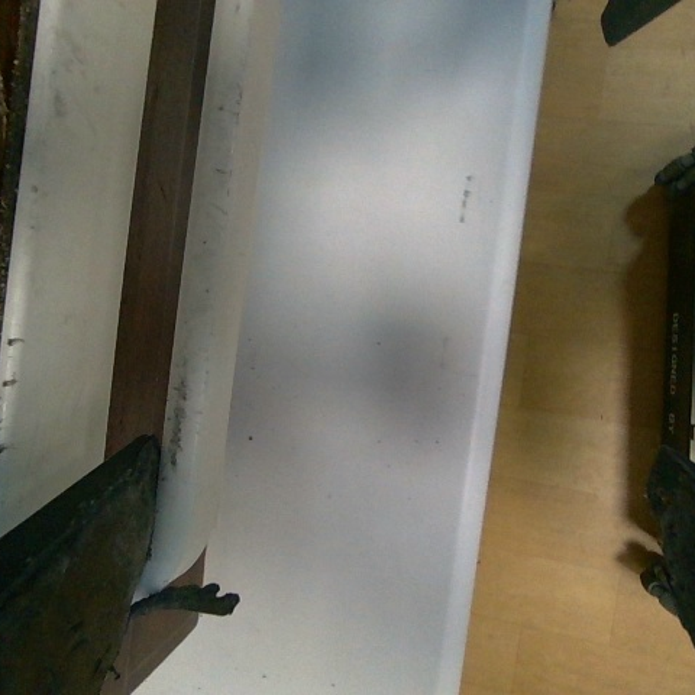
what correction lines the end effector up with the handle at x=67, y=288? horizontal and vertical
Measure in cm. Leave out the unit. Use signs: + is right and up.
(-5.9, 2.7)

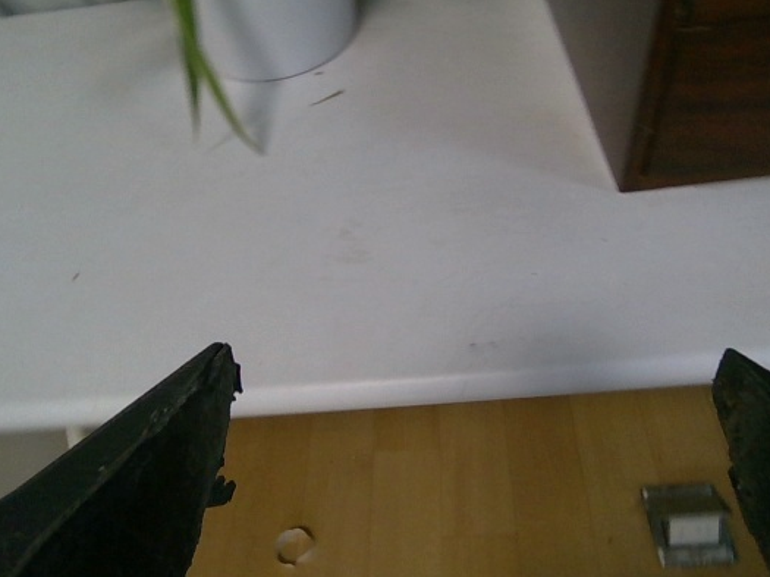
what correction lines the end effector up with the chest at x=767, y=59? horizontal and vertical
Measure in cm. Leave out the unit. Positive means right and up.
(16.6, 0.8)

